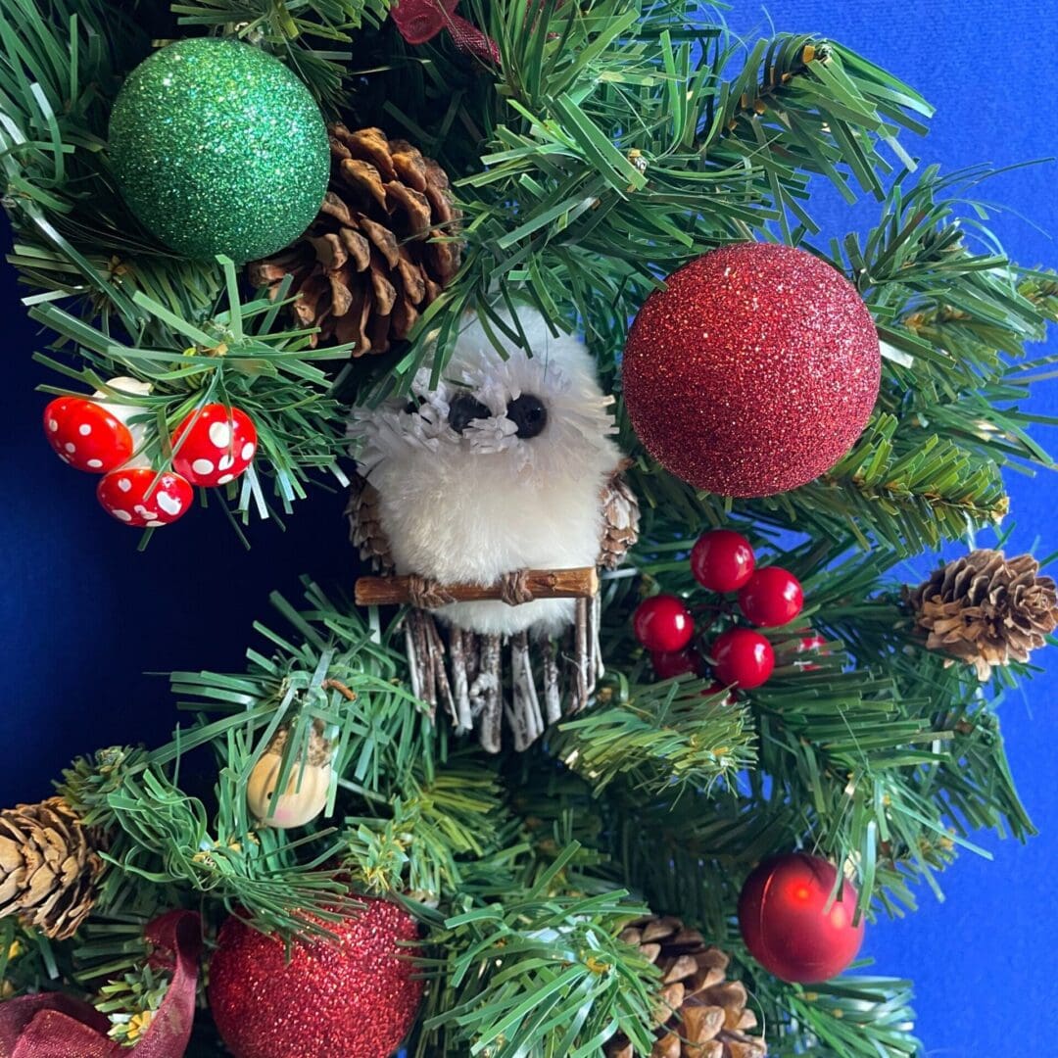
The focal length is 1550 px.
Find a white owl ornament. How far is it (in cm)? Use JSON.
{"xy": [498, 521], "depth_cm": 41.5}
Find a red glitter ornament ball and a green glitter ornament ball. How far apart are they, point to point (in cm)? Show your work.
Red glitter ornament ball: pixel (751, 369), depth ≈ 35.0 cm
Green glitter ornament ball: pixel (218, 149), depth ≈ 34.5 cm
Offset in the image plane ≈ 12.8 cm
Depth offset = 35.0 - 34.5 = 0.5 cm
Total distance = sqrt(offset in the image plane^2 + depth offset^2) = sqrt(12.8^2 + 0.5^2) = 12.8 cm
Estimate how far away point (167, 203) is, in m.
0.350
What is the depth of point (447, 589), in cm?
41.9
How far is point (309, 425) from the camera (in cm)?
40.2
